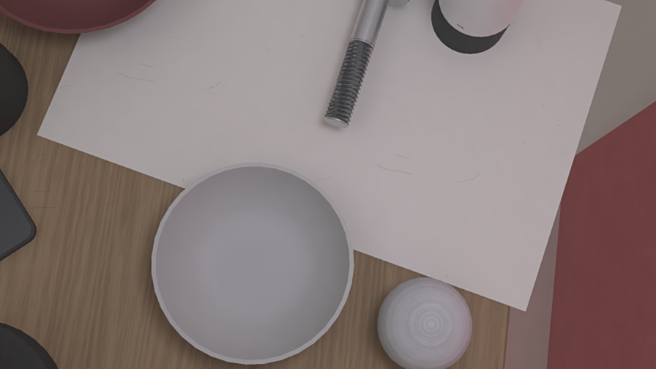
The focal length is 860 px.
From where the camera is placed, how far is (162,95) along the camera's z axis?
664 millimetres

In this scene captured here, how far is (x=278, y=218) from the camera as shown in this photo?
645mm

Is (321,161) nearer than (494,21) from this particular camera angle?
No

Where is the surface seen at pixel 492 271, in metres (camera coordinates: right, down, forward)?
(0.124, 0.066, 0.647)

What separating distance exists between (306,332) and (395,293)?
69 millimetres

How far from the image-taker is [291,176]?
61.6 centimetres

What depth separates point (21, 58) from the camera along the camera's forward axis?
2.195 feet

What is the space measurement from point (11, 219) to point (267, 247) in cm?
19.1

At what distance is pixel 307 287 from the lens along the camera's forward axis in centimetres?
63.5

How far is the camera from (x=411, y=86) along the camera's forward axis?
67.1cm

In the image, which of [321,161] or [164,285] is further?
[321,161]

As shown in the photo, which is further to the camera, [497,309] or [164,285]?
[497,309]

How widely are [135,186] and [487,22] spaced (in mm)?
288

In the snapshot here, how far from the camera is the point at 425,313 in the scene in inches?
22.72

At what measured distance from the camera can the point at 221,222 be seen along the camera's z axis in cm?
64.1

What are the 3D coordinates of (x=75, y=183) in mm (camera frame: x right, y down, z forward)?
(-191, -1, 653)

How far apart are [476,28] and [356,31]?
0.090m
